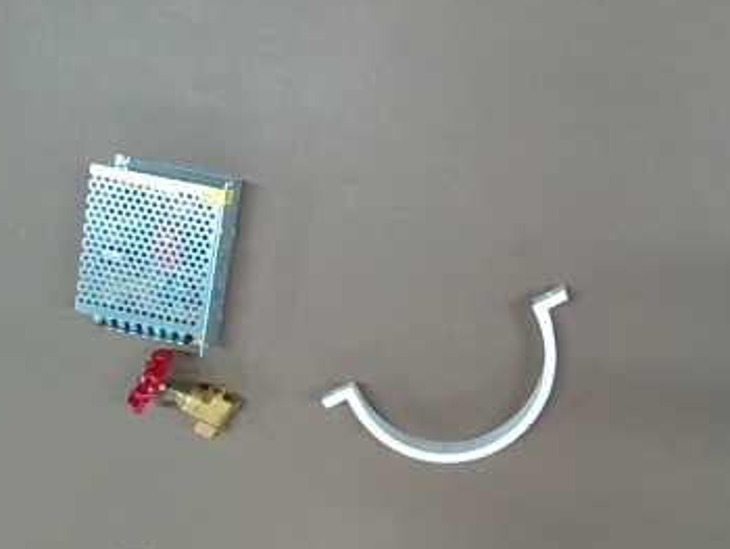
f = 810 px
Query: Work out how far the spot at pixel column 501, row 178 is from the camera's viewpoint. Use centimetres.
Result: Depth: 58.5 cm.
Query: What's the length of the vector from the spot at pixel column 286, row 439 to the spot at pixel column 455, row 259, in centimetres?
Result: That's roughly 19.5 cm.
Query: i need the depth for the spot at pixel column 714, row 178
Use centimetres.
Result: That's 56.0 cm.
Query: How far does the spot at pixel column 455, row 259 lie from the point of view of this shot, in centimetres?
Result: It's 59.9 cm away.
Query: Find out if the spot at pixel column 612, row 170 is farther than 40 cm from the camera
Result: yes
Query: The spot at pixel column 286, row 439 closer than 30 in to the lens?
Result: yes
